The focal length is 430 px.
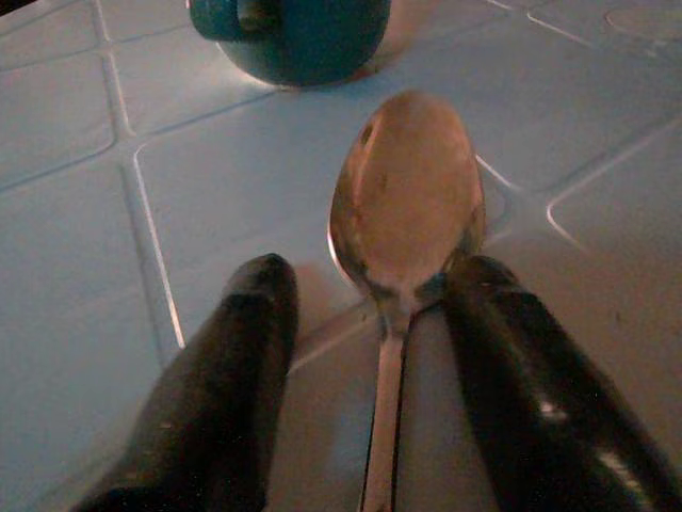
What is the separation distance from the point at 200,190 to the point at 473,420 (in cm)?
11.1

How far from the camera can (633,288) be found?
10.9 centimetres

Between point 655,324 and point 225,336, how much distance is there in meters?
0.099

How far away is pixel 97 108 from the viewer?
0.624 feet

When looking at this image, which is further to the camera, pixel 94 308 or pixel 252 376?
pixel 94 308

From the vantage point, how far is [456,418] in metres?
0.088

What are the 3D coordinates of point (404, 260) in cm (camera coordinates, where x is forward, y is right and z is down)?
(11.2, 1.6, 0.3)

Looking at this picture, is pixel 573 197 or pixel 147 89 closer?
pixel 573 197

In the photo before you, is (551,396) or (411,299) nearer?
(551,396)

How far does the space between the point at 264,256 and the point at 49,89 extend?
179mm

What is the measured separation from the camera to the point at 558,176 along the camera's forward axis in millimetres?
139

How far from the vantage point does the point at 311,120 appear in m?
0.176

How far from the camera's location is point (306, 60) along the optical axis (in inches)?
6.99

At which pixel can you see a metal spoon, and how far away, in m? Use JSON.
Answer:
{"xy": [405, 202], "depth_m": 0.118}

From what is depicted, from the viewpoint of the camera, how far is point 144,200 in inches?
5.70

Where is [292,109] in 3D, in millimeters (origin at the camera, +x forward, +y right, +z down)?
(182, -21, -59)

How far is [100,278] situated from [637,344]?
0.138 m

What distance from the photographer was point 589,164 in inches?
5.62
